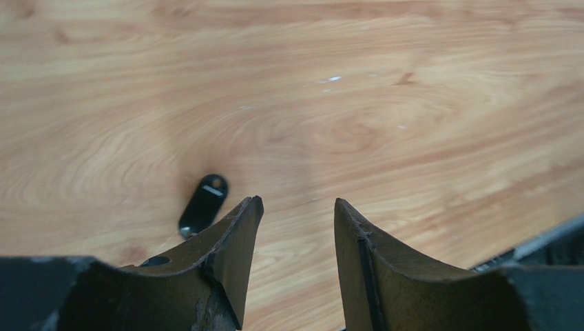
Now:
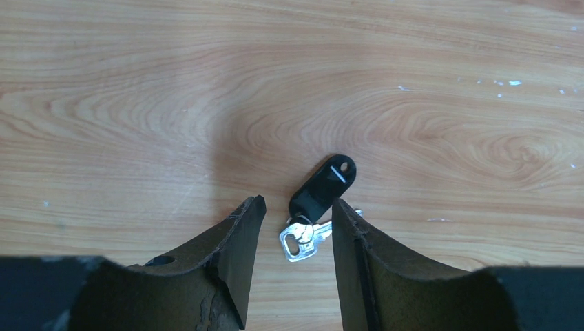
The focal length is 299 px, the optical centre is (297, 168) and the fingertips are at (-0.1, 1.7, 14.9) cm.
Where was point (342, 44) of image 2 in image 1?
[183, 87]
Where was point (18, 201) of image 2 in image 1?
out of view
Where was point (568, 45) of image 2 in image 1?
[364, 40]
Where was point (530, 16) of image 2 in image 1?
[328, 27]
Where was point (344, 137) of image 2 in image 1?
[209, 160]
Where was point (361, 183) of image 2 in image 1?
[238, 191]
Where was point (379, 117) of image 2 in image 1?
[233, 135]
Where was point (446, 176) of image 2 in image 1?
[306, 164]
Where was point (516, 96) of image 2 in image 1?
[340, 88]
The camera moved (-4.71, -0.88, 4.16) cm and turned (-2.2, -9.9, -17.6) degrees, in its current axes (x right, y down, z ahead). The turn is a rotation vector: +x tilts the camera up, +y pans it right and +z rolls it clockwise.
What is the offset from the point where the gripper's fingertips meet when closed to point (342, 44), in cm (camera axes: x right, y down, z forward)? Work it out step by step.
Match in image 1: (183, 87)
Lens distortion: small
Without the rotation = (183, 87) rotated by (2.2, 9.9, 17.6) degrees = (267, 56)
Shift in x = 267 - 342 = -75 px
Pixels from centre = 267 - 297 = -30 px
Depth = (focal length * move right - pixels from centre * move ahead) / shift = (299 * (-4.71) - (-30) * 4.16) / (-75) = (-1408.29 - (-124.8)) / (-75) = -1283.49 / (-75) = 17.1 cm
Right of the camera = (x - centre x) * depth / focal length = (342 - 297) * 17.1 / 299 = 2.6 cm
Down from the camera = (y - centre y) * depth / focal length = (44 - 168) * 17.1 / 299 = -7.1 cm
From the fingertips = (right, down, depth) - fingertips = (2.6, -7.1, 17.1) - (-0.1, 1.7, 14.9) = (2.7, -8.8, 2.2) cm
Would closing now pinch that exact spot? no
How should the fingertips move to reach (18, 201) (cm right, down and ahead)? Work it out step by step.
Match in image 1: out of view, so can't triangulate
Depth by eye ≈ 14.8 cm
Right of the camera ≈ -14.0 cm
Down from the camera ≈ 1.7 cm
From the fingertips = (right, down, depth) - fingertips = (-14.0, 1.7, 14.8) - (-0.1, 1.7, 14.9) = (-13.9, 0.0, -0.1) cm
Would closing now pinch that exact spot? no
